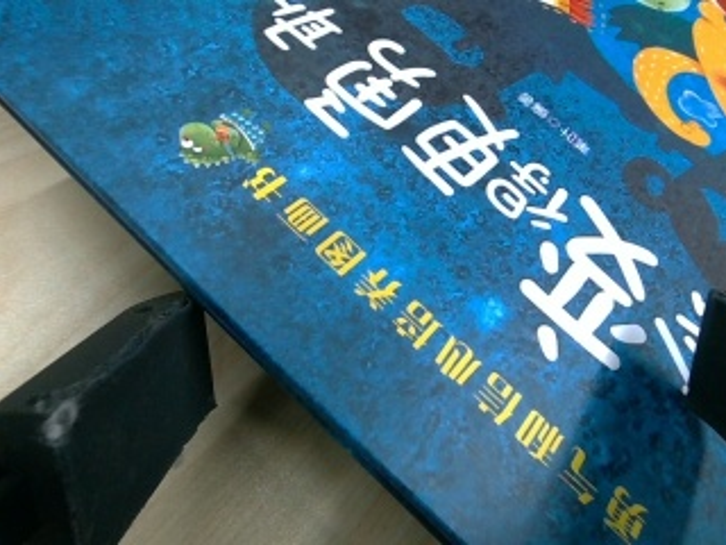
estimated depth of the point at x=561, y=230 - 9.8 centimetres.
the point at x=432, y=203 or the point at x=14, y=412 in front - The point at x=14, y=412.
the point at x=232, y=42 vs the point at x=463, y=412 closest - The point at x=463, y=412.
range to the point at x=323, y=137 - 9.8 centimetres.
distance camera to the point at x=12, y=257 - 11.7 centimetres.
